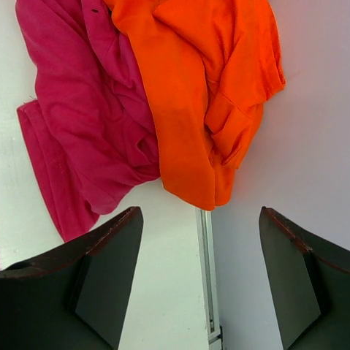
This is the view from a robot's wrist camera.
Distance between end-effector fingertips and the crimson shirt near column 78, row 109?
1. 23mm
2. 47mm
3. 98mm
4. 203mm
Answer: 4
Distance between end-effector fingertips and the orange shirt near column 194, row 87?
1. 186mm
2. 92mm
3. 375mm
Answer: 1
